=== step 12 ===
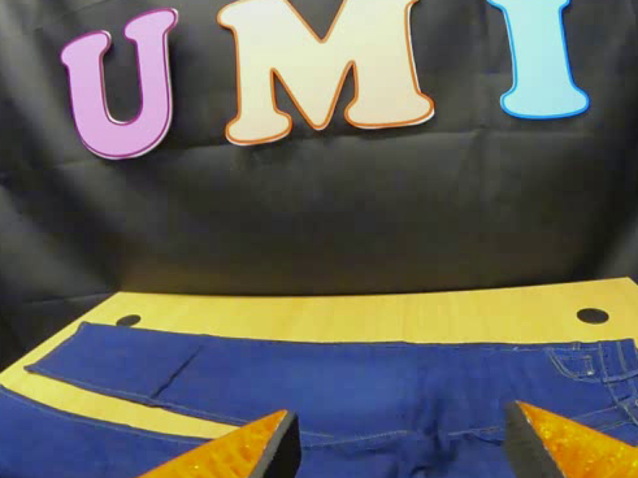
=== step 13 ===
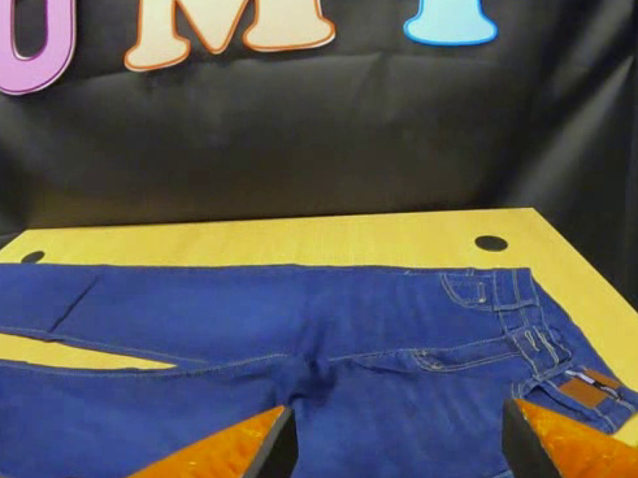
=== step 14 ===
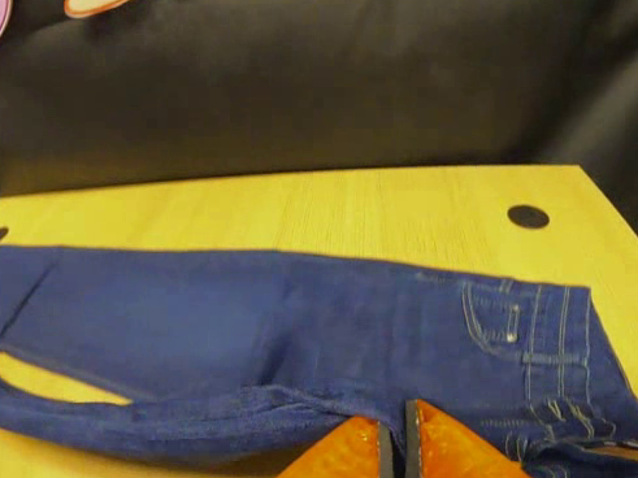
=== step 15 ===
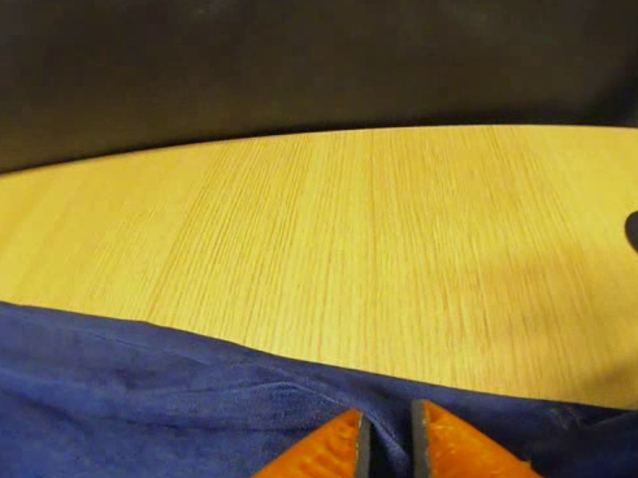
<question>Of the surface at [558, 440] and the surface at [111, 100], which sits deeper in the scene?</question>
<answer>Probably the surface at [111, 100].</answer>
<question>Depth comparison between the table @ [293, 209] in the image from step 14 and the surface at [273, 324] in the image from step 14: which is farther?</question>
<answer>The table @ [293, 209] in the image from step 14 sits farther back.</answer>
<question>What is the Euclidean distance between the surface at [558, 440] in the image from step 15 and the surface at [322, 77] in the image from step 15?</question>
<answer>I'd say 32.1 cm.</answer>
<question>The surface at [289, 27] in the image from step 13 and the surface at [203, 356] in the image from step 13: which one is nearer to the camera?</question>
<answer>That would be the surface at [203, 356] in the image from step 13.</answer>
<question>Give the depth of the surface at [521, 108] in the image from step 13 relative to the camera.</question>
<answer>It's 73.3 cm away.</answer>
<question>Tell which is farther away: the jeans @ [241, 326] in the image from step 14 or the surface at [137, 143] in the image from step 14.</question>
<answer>The farther one is the surface at [137, 143] in the image from step 14.</answer>
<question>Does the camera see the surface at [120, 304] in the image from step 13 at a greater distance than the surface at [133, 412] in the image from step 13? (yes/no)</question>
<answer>yes</answer>
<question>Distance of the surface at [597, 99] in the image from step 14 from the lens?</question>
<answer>Roughly 52.7 cm from the viewpoint.</answer>
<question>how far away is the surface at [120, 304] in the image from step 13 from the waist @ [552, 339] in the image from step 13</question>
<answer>roughly 54.2 cm</answer>
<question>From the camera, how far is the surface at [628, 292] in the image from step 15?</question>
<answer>18.5 cm or so.</answer>
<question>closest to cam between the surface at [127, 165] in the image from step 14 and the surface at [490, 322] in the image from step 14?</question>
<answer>Going with the surface at [490, 322] in the image from step 14.</answer>
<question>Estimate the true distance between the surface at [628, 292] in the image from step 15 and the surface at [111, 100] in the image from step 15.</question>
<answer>About 43.1 cm.</answer>
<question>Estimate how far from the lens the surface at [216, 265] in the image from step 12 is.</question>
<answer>Close to 82.4 cm.</answer>
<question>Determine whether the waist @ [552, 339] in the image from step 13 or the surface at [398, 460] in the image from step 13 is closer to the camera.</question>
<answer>The surface at [398, 460] in the image from step 13 is the nearer one.</answer>
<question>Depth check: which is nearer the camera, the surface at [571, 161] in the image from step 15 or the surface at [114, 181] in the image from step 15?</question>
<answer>The nearer one is the surface at [571, 161] in the image from step 15.</answer>
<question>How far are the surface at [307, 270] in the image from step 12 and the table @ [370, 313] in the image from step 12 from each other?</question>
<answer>Around 17.4 cm.</answer>
